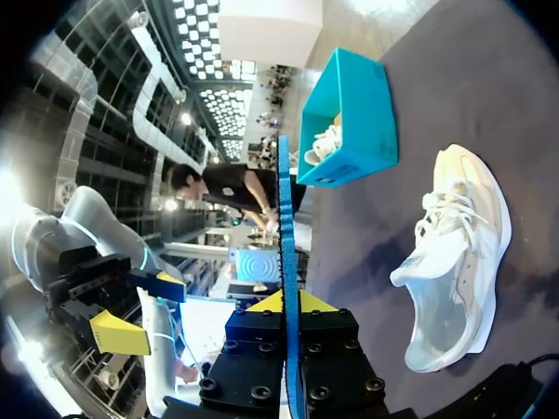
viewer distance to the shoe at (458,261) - 11 cm
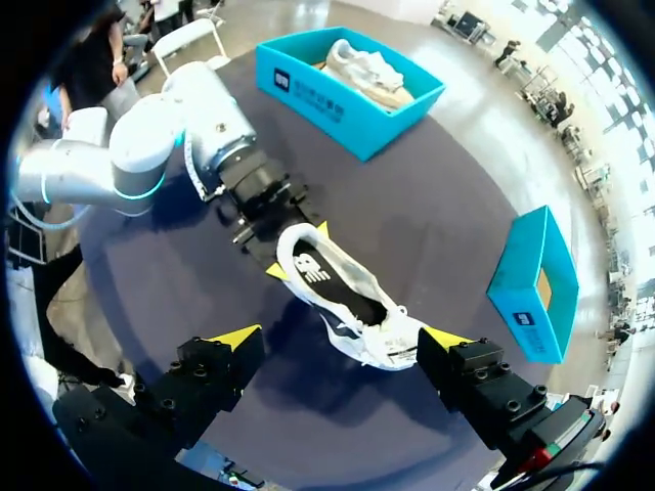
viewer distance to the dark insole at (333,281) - 33 cm
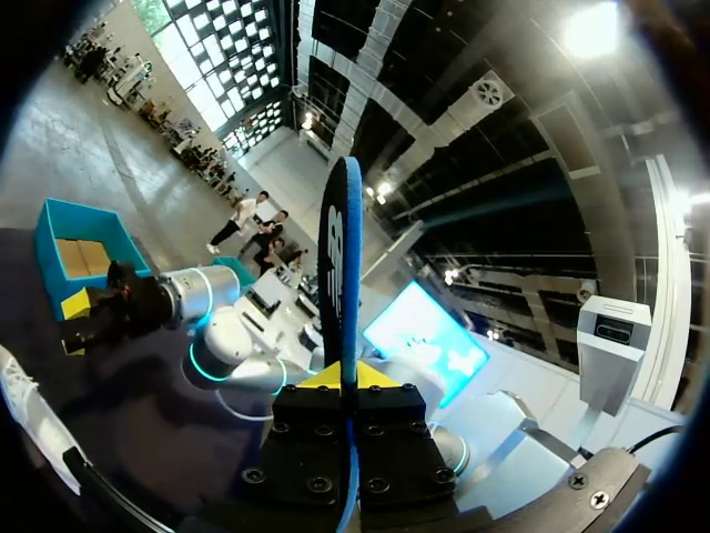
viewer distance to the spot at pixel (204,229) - 418 cm
